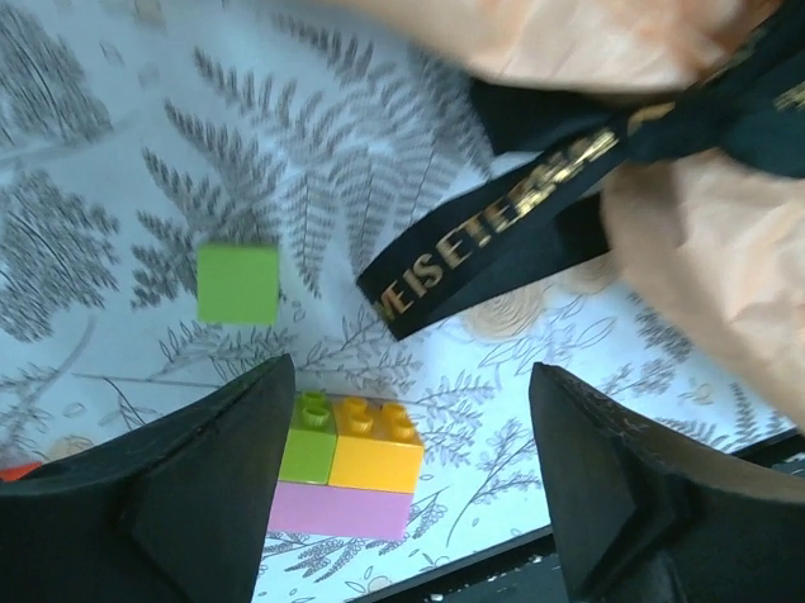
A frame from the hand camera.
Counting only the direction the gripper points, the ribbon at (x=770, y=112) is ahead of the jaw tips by forty-five millimetres.
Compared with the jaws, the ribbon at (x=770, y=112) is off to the right.
